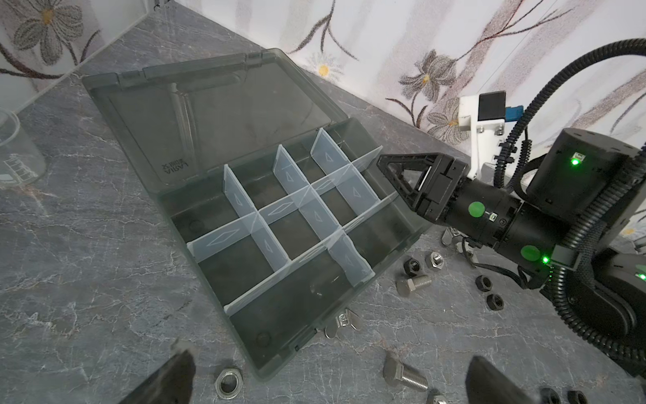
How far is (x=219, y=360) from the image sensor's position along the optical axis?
0.873 ft

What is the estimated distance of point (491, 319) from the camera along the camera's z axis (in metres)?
0.40

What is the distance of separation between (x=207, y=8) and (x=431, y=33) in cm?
41.1

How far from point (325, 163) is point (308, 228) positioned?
0.10 meters

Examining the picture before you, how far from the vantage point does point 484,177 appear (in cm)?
29.2

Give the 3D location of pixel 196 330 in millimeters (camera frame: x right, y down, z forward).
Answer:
(-125, 119, 272)

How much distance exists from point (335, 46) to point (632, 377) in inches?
28.82

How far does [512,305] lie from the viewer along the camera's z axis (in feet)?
1.38

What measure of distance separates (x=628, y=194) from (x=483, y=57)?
382 mm

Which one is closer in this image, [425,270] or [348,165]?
[348,165]

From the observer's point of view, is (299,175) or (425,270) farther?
(425,270)

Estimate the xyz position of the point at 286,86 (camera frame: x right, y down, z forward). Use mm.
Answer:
(-62, -188, 490)

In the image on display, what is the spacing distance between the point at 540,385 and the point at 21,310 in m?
0.59

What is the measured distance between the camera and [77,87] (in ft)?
1.18

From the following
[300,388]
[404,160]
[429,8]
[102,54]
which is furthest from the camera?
[429,8]

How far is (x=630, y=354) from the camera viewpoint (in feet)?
0.60

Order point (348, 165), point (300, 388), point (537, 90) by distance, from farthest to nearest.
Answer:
point (537, 90)
point (348, 165)
point (300, 388)

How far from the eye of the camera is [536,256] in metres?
0.24

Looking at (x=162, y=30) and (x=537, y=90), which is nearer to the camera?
(x=162, y=30)

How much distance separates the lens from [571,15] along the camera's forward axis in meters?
0.42

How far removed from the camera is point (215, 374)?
10.22 inches

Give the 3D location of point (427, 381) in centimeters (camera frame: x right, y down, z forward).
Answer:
(12.0, 19.3, 31.0)

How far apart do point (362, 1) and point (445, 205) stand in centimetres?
37.1
